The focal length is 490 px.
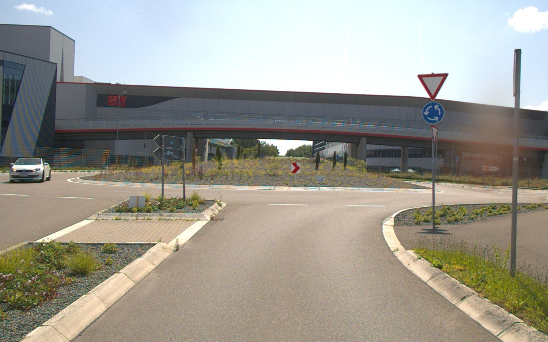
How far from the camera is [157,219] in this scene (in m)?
12.7

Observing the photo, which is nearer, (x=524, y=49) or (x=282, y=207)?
(x=524, y=49)

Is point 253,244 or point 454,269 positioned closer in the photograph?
point 454,269

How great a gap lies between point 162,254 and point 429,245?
14.3ft

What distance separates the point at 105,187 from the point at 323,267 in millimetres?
19218

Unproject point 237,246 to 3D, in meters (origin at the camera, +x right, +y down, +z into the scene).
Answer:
(-0.65, 1.30, 8.91)

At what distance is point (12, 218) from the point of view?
42.0ft

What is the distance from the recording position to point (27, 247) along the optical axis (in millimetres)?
8031

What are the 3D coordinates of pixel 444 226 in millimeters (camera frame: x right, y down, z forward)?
(4174, 1311, 12099)

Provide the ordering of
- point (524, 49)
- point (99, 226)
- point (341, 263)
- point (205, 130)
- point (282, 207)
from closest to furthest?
point (524, 49)
point (341, 263)
point (99, 226)
point (282, 207)
point (205, 130)

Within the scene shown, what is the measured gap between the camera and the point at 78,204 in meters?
16.1

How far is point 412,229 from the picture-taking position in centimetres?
1157

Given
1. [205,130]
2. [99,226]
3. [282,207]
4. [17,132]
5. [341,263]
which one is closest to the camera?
[341,263]

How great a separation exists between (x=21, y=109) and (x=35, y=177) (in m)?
41.0

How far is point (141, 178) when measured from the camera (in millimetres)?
30029

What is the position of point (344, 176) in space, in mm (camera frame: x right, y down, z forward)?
(4507, 305, 31740)

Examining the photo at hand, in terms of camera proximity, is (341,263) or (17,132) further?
(17,132)

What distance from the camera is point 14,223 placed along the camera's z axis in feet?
38.4

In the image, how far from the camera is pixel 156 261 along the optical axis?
7315 mm

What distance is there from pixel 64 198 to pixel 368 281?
1465cm

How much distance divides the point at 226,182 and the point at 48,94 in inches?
2001

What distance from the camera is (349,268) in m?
7.29

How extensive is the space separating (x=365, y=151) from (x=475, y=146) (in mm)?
15266
